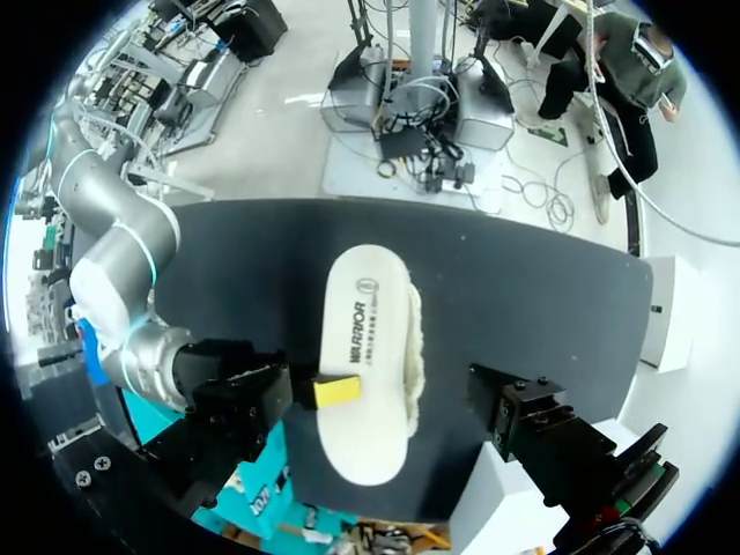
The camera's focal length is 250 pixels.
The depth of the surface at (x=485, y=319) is 33.9 centimeters.
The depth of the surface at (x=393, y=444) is 19.6 centimeters.
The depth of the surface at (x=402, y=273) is 18.3 centimeters.
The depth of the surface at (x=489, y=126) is 73.4 centimeters.
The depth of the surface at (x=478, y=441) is 34.8 centimeters.
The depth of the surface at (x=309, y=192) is 111.3 centimeters.
